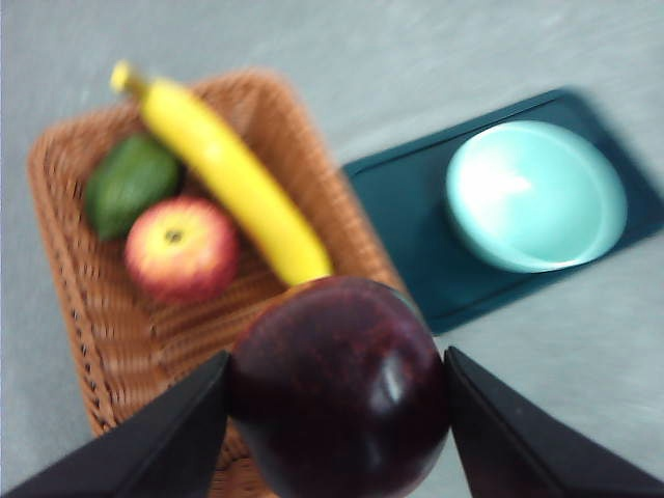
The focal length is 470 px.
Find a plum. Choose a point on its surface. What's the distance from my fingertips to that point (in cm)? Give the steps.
Where the fingertips would meet: at (343, 362), depth ≈ 12.3 cm
Plum: at (341, 387), depth ≈ 10.0 cm
Forward = object depth - fingertip depth = 10.0 - 12.3 = -2.3 cm
Right of the fingertips ≈ -0.1 cm
Down from the fingertips ≈ 0.0 cm
Distance = √(forward² + right² + down²) = √((-2.3)² + (-0.1)² + 0.0²) = 2.3 cm
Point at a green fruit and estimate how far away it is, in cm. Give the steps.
Location: (130, 184)
Opposite edges: (87, 216), (169, 149)
Apparent span = √((169 - 87)² + (216 - 149)²) = 106 px
True span ≈ 7.1 cm
Distance = focal length · true span / apparent span = 470 · 7.1 / 106 = 31.5 cm
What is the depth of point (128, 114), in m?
0.338
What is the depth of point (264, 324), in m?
0.115
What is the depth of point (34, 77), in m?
0.422
